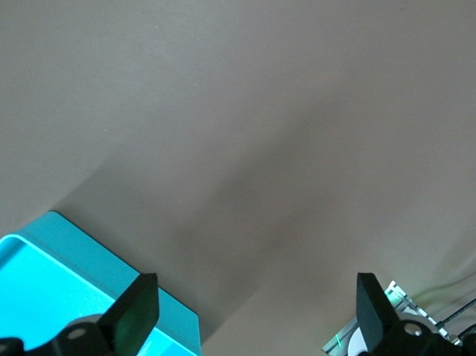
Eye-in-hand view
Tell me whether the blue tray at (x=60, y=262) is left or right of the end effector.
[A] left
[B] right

A

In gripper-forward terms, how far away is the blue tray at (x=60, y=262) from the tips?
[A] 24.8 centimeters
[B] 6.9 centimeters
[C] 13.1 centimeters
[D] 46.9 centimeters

A

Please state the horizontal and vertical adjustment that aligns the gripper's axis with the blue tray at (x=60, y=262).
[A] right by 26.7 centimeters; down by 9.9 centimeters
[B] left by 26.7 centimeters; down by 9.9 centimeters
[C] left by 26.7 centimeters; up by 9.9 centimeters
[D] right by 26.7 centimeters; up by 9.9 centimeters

B

